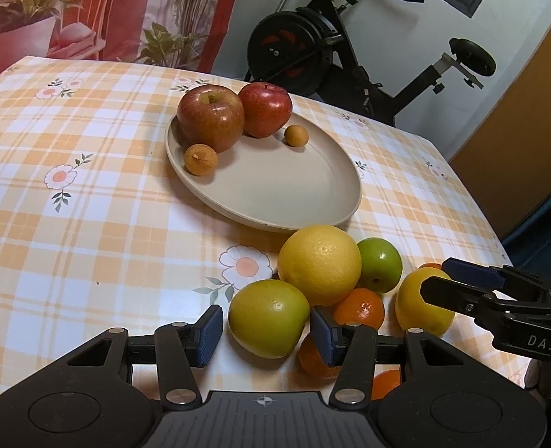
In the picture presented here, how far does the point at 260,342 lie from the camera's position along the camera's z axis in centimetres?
13.6

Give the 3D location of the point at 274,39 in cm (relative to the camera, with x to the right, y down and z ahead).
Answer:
(0.3, -90.8, 120.1)

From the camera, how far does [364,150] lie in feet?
1.328

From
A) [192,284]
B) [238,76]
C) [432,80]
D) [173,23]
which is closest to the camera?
[192,284]

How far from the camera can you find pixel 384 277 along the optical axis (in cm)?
20.6

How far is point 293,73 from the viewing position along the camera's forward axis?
125.7 cm

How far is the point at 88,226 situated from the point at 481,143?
0.949m

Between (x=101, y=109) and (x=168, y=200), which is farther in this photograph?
(x=101, y=109)

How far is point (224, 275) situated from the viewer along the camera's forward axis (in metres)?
0.197

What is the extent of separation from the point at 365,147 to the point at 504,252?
13.47 inches

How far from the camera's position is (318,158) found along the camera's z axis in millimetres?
327

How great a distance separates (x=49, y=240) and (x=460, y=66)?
1.270 metres

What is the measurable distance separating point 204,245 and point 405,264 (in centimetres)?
20.3

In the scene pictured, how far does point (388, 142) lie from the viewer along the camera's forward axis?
0.467 metres

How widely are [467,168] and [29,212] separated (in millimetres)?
998

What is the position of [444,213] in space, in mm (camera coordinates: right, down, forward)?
(262, -20, 389)

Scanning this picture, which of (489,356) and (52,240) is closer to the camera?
(52,240)

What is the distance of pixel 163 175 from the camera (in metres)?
0.234

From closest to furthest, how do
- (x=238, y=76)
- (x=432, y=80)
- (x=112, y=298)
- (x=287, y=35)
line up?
(x=112, y=298)
(x=432, y=80)
(x=287, y=35)
(x=238, y=76)

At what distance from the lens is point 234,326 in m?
0.143

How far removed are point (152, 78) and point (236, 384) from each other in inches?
15.19

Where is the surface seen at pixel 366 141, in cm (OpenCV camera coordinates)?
(14.5, -13.2, 42.7)
